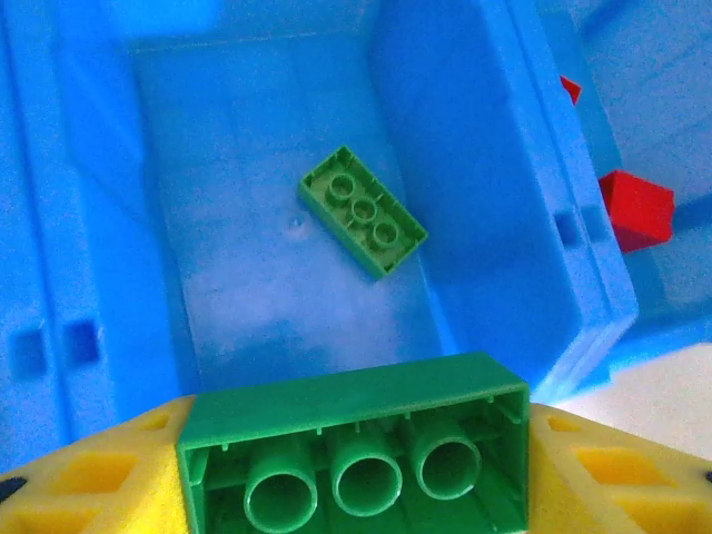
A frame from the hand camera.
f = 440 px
Comparing how far the green brick at <354, 445> and the red bricks at <636, 209> are from the camera, the farther is the red bricks.
The estimated distance from the red bricks at <636, 209> to the green brick at <354, 445> is 234 mm.
The range from the camera to pixel <692, 160> is 240 mm.
The camera depth at pixel <273, 72> is 243 mm.
